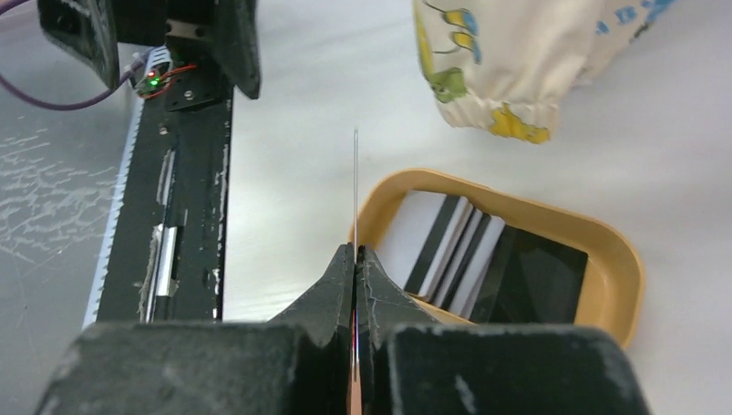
[request] Which sits further from the lens, pixel (237, 92) or pixel (221, 223)?
[reply] pixel (237, 92)
[request] whether pixel (107, 44) is farther from the viewer than pixel (634, 59)
[reply] No
[request] Depth-wise, which is further back, pixel (607, 309) or pixel (47, 275)?
[reply] pixel (47, 275)
[request] Give the depth of pixel (122, 197) relative to the camera. (Unit: cm) A rough figure will do. Leave out the unit.
[reply] 41
[request] Not the pixel distance, the real one: how far is pixel (221, 223) from pixel (122, 197) (cm)? A rough figure will do. Leave out the unit.
[reply] 13
